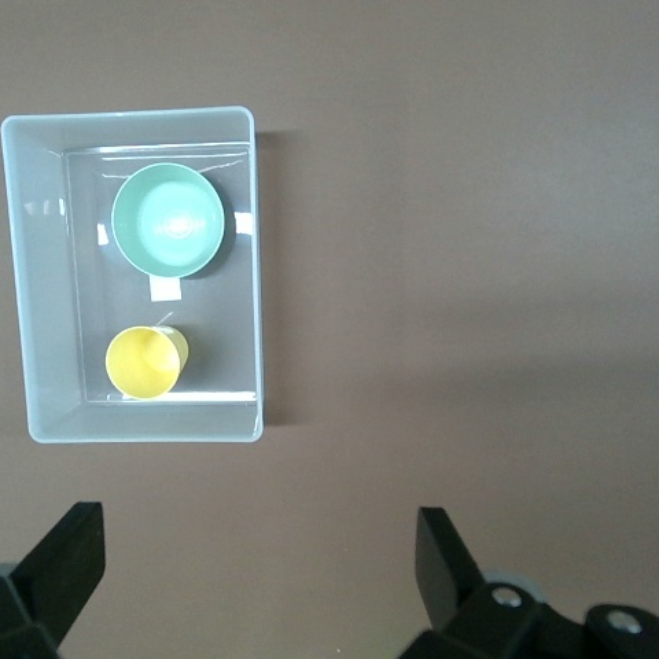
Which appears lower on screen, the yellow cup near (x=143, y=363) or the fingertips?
the fingertips

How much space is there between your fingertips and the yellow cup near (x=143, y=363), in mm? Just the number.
436

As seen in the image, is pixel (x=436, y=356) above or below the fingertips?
above

